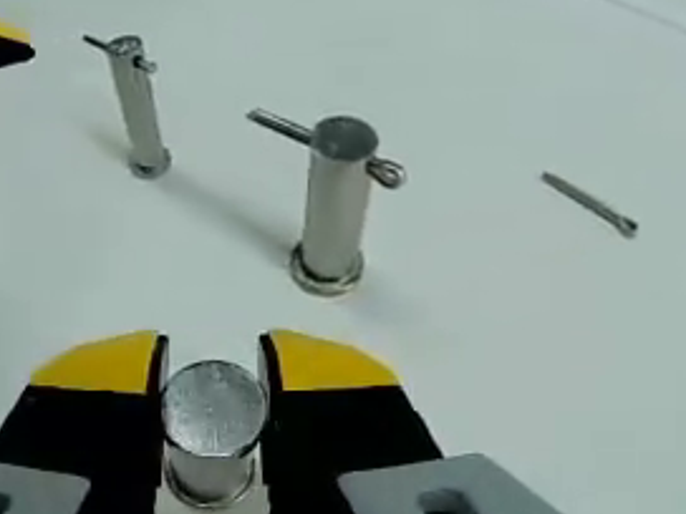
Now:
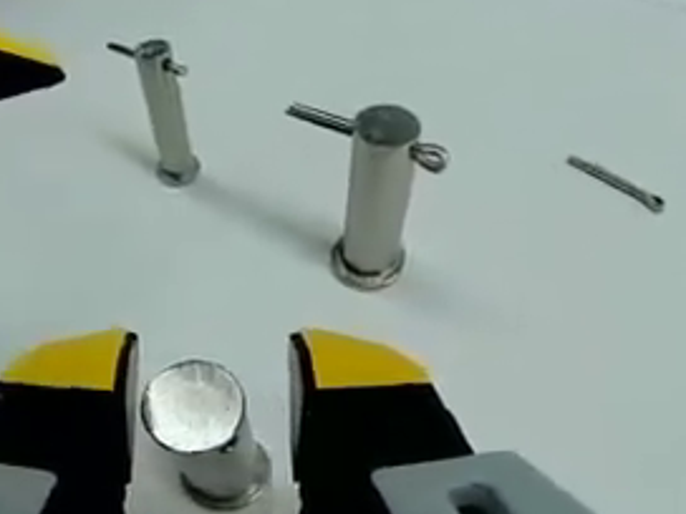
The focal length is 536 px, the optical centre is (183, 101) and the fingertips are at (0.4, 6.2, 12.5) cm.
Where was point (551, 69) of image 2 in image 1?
[533, 80]
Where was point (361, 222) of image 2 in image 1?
[319, 230]
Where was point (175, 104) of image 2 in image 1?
[146, 100]
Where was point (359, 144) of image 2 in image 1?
[316, 156]
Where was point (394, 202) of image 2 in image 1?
[351, 213]
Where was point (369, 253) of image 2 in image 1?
[327, 259]
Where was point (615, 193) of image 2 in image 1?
[587, 213]
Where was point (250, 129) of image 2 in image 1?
[219, 127]
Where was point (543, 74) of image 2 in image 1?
[524, 85]
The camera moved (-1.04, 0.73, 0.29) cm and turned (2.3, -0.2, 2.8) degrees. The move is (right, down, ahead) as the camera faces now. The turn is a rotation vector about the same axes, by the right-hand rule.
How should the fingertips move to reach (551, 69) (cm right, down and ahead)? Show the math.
Match in image 1: (533, 80)
Lens distortion: too large to triangulate
Depth ≈ 24.5 cm
Right of the camera ≈ 20.3 cm
Down from the camera ≈ -1.8 cm
From the fingertips = (right, down, depth) - fingertips = (20.3, -1.8, 24.5) - (0.4, 6.2, 12.5) = (19.9, -8.0, 12.0) cm
Between the fingers? no
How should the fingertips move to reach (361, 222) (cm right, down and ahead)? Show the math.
Match in image 1: (319, 230)
Lens distortion: too large to triangulate
Depth ≈ 15.7 cm
Right of the camera ≈ 5.5 cm
Down from the camera ≈ 3.8 cm
From the fingertips = (right, down, depth) - fingertips = (5.5, 3.8, 15.7) - (0.4, 6.2, 12.5) = (5.1, -2.4, 3.2) cm
Between the fingers? no
